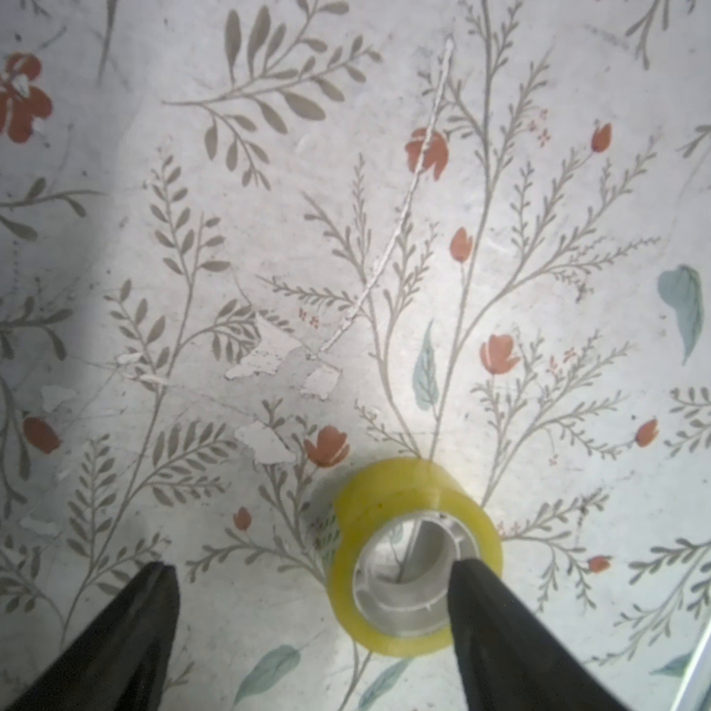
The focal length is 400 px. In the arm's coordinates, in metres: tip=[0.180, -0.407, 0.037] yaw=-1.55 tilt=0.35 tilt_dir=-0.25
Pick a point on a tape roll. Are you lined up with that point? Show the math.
Tape roll: pixel (401, 502)
Where the gripper would land: (300, 521)
Error right in the picture ≈ 0.025 m
Error up in the picture ≈ 0.013 m
Picture right, in the arm's axes = (cos(yaw), sin(yaw)) = (cos(-1.55), sin(-1.55)) = (0.021, -1.000)
Picture up, in the arm's axes = (-sin(yaw), cos(yaw)) = (1.000, 0.021)
Move = error right × picture right + error up × picture up = 0.025 × (0.021, -1.000) + 0.013 × (1.000, 0.021) = (0.014, -0.025) m
Target = tip + move = (0.180, -0.407) + (0.014, -0.025) = (0.194, -0.432) m
Length of the move = √(0.014² + (-0.025)²) = 0.029 m
Lined up (within 0.02 m)? 0.029 ≥ 0.02, so no
